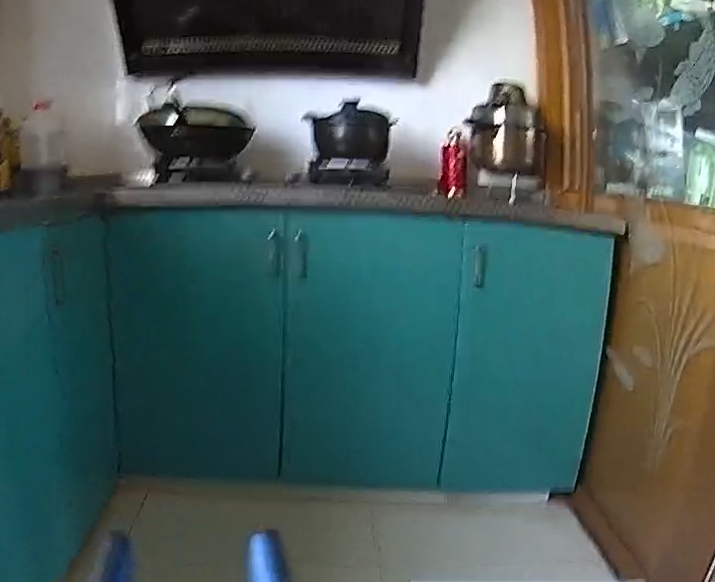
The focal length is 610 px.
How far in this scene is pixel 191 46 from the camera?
170.4cm

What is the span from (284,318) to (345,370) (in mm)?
197

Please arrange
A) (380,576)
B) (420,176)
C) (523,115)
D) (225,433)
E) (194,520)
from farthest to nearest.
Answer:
1. (420,176)
2. (523,115)
3. (225,433)
4. (194,520)
5. (380,576)

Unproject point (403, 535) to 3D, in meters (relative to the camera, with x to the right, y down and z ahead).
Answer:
(0.134, 0.589, 1.429)

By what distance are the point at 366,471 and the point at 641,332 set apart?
2.633 ft

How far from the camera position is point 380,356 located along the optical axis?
4.927 ft

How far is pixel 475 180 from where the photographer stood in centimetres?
193.0

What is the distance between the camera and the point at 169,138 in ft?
4.91

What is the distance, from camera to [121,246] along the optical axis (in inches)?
54.28

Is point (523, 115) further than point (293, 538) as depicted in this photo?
Yes

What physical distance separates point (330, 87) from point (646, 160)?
0.97 metres

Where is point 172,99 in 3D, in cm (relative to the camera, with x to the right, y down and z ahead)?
(-42.9, -48.7, 142.3)

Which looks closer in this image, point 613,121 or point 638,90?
point 638,90

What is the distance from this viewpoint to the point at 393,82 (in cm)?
189.5

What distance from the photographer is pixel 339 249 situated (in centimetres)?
144.4

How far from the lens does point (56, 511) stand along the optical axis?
1.02 metres

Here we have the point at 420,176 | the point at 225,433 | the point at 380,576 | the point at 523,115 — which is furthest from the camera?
the point at 420,176

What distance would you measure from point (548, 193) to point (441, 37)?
1.964 ft

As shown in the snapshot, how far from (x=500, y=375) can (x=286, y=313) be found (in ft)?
1.87

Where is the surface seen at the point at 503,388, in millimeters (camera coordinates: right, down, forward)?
(385, 236, 1552)

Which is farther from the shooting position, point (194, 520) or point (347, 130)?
point (347, 130)

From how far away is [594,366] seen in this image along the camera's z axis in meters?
1.57

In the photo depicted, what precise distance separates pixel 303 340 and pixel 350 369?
5.37 inches
